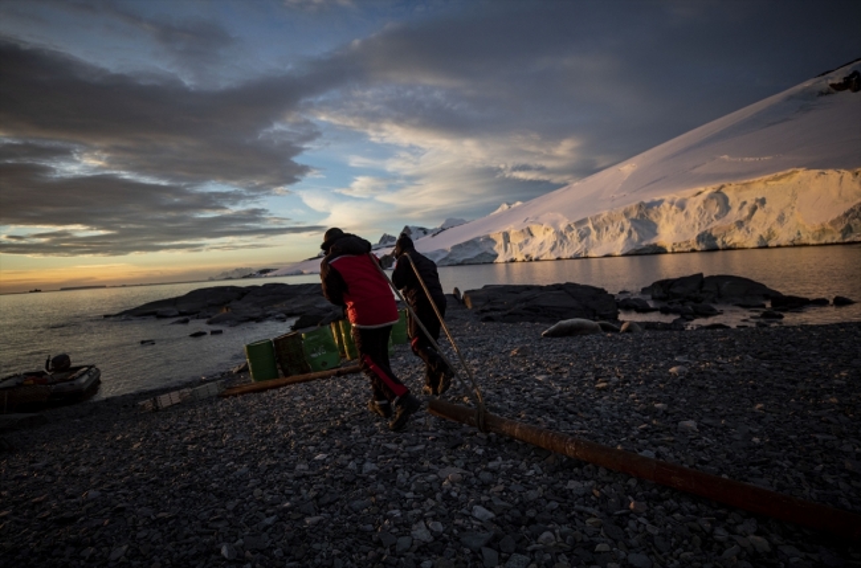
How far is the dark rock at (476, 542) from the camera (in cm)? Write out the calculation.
Edge pixels: (459, 538), (491, 539)
Physical span ≈ 25.4 cm
Apparent span = √((491 − 459)² + (539 − 538)²) = 32 px
Focal length ≈ 400 px
Depth = focal length × physical span ÷ apparent span = 400 × 25.4 ÷ 32 = 317.5 cm
